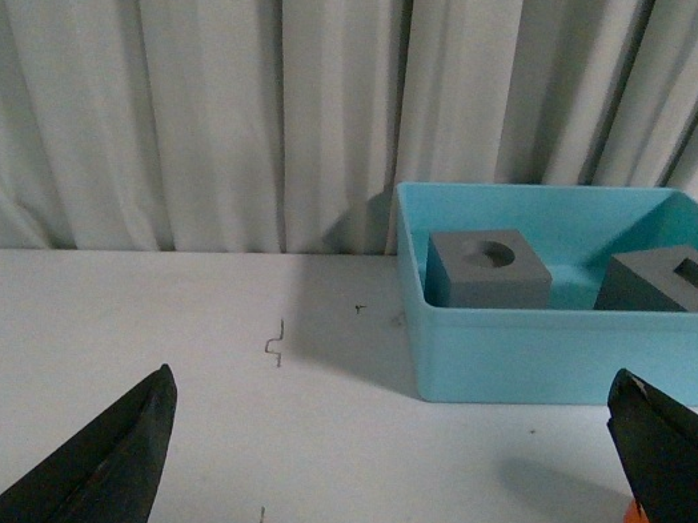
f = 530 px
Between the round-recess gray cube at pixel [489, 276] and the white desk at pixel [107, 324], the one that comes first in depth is the round-recess gray cube.
